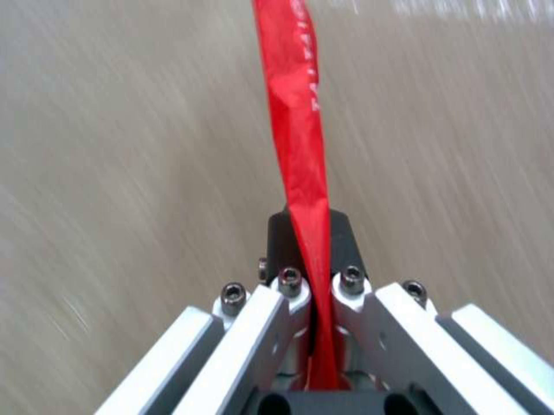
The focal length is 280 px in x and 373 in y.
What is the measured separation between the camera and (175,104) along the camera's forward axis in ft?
1.014

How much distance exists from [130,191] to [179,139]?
61 millimetres

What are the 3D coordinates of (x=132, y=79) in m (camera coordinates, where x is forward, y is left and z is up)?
(0.338, 0.175, 0.116)

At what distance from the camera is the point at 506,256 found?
0.637 feet

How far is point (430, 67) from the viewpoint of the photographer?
272 mm

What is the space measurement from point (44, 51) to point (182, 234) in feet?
1.135

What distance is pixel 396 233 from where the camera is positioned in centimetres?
21.3

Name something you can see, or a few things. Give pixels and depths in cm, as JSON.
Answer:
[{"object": "red wrapper", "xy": [294, 115], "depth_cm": 10.8}]

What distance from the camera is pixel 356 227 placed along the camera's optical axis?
221mm

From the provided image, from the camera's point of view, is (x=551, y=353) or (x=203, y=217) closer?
(x=551, y=353)

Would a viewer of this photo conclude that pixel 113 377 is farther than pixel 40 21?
No

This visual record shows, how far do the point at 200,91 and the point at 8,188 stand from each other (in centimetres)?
21.8

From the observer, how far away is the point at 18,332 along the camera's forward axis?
23.0 cm

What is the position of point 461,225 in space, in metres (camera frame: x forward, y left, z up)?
(0.207, -0.137, -0.011)

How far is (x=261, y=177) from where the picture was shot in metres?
0.253

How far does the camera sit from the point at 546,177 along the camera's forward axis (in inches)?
8.32

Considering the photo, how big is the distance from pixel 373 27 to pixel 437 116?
0.112 m

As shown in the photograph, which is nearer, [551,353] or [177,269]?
[551,353]
